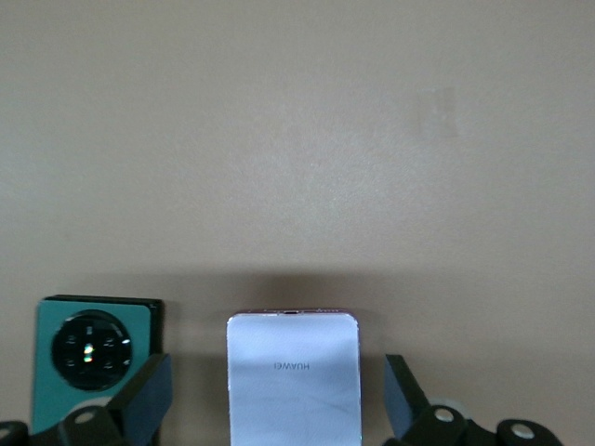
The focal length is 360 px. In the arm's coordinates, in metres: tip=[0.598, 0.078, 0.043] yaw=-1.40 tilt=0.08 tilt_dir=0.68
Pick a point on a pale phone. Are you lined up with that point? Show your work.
Pale phone: at (295, 376)
Spot straight below the gripper: (282, 347)
Offset right in the picture ≈ 0.006 m
Offset up in the picture ≈ -0.015 m
Picture right, in the arm's axes = (cos(yaw), sin(yaw)) = (cos(-1.40), sin(-1.40)) = (0.170, -0.985)
Picture up, in the arm's axes = (-sin(yaw), cos(yaw)) = (0.985, 0.170)
Move = offset right × picture right + offset up × picture up = 0.006 × (0.170, -0.985) + (-0.015) × (0.985, 0.170) = (-0.014, -0.008) m
New position = tip + move = (0.598, 0.078) + (-0.014, -0.008) = (0.584, 0.070) m
Length of the move = √((-0.014)² + (-0.008)²) = 0.016 m
Lined up (within 0.02 m)? 0.016 < 0.02, so yes
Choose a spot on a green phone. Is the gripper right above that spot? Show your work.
Green phone: at (88, 359)
Spot straight below the gripper: (282, 347)
Offset right in the picture ≈ -0.114 m
Offset up in the picture ≈ -0.013 m
Picture right, in the arm's axes = (cos(yaw), sin(yaw)) = (cos(-1.40), sin(-1.40)) = (0.170, -0.985)
Picture up, in the arm's axes = (-sin(yaw), cos(yaw)) = (0.985, 0.170)
Move = offset right × picture right + offset up × picture up = -0.114 × (0.170, -0.985) + (-0.013) × (0.985, 0.170) = (-0.032, 0.110) m
New position = tip + move = (0.598, 0.078) + (-0.032, 0.110) = (0.566, 0.188) m
Length of the move = √((-0.032)² + 0.110²) = 0.115 m
Lined up (within 0.02 m)? 0.115 ≥ 0.02, so no
